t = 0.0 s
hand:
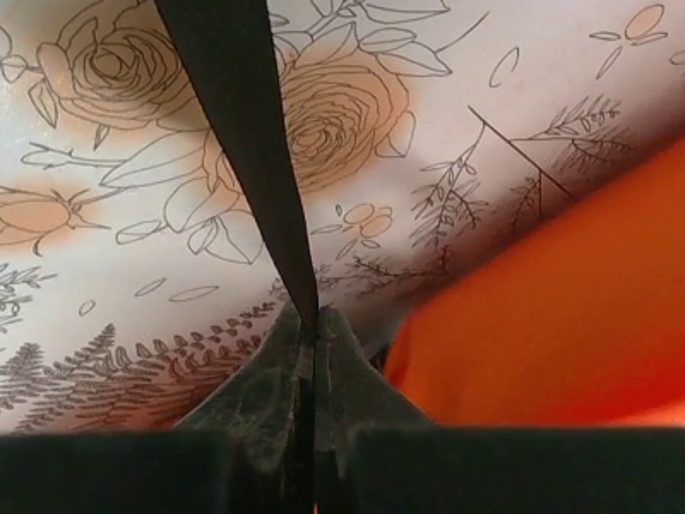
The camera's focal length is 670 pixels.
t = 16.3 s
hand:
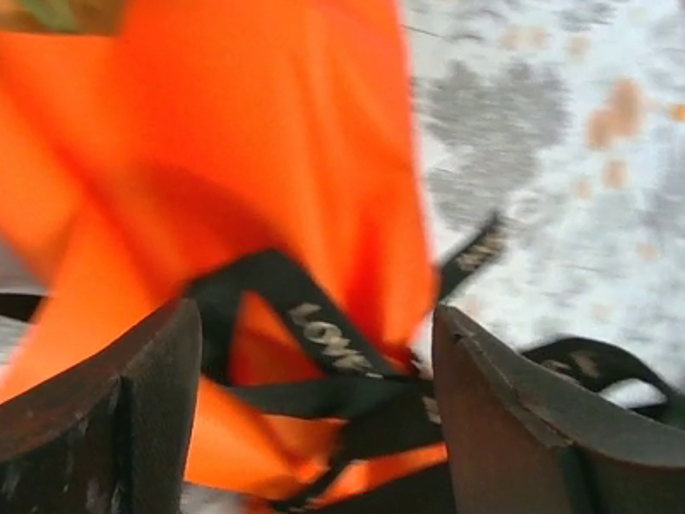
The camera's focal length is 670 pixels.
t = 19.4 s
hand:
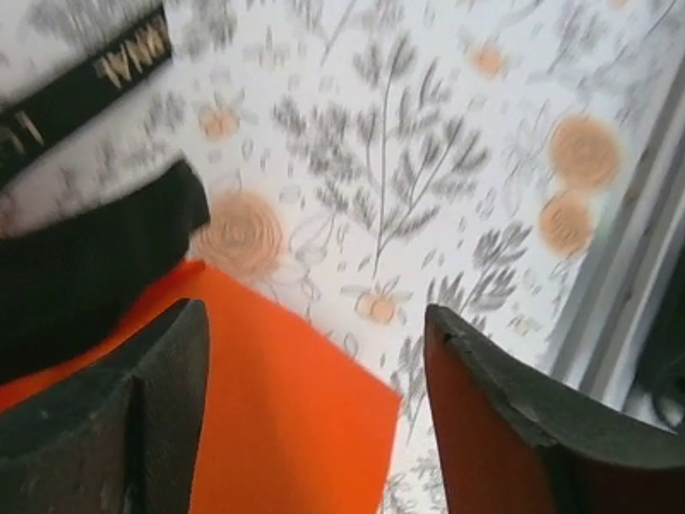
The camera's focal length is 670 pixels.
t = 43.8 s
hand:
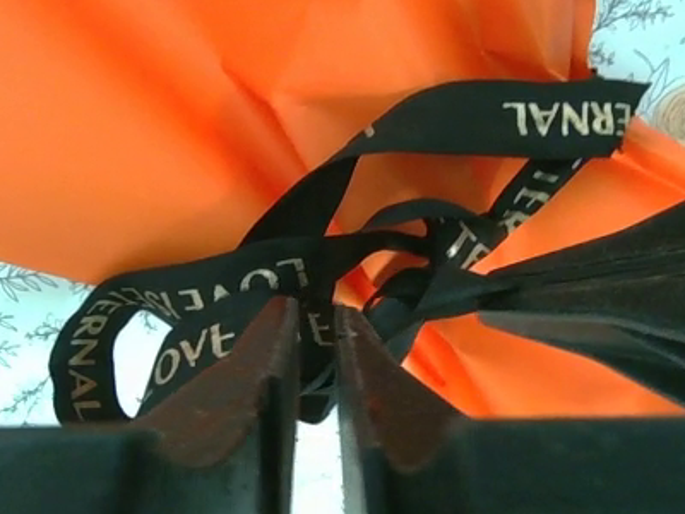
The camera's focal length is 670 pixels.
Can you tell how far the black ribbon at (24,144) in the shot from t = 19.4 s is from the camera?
About 23.4 cm from the camera.
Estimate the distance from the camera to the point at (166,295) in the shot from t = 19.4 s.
Estimated at 20.7 cm.
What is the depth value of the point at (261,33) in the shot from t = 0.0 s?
The camera is 10.3 cm from the point at (261,33) in the shot from t = 0.0 s.
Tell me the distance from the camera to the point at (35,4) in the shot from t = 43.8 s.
About 19.2 cm.
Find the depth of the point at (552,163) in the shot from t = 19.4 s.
Its depth is about 33.6 cm.
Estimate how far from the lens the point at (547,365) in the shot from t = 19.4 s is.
31.4 cm from the camera.
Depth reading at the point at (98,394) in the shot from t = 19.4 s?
The point at (98,394) in the shot from t = 19.4 s sits about 9.1 cm away.
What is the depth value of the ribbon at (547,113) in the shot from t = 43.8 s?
About 20.1 cm.
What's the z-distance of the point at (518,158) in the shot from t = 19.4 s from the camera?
About 33.1 cm from the camera.
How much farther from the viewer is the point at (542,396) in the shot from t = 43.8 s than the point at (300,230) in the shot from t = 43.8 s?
3.5 cm, approximately.
